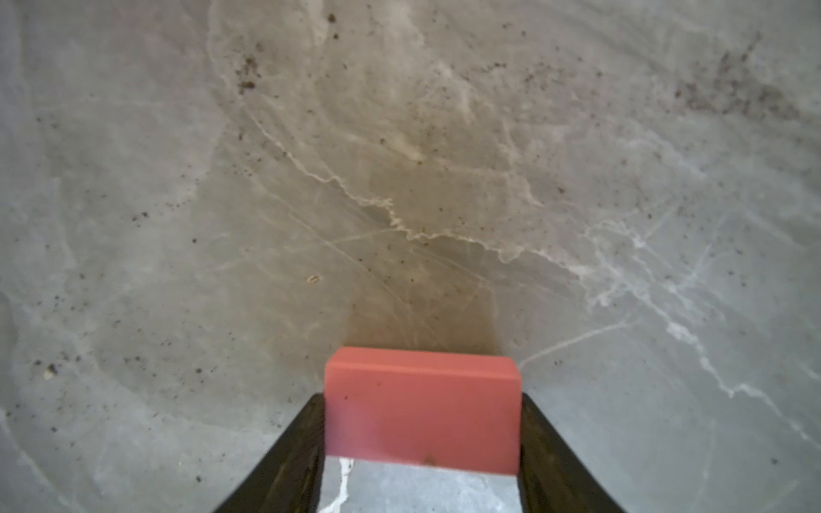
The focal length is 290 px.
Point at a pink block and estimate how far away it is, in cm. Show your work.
Pixel: (414, 407)
Endpoints: (325, 403), (520, 416)
Size in pixels = √((520 - 325)² + (416 - 403)²) = 195 px
True size ≈ 5.8 cm
Depth = focal length · true size / size in pixels = 290 · 5.8 / 195 = 8.6 cm
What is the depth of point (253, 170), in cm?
10.4
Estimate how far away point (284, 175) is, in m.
0.104
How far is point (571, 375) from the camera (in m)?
0.101
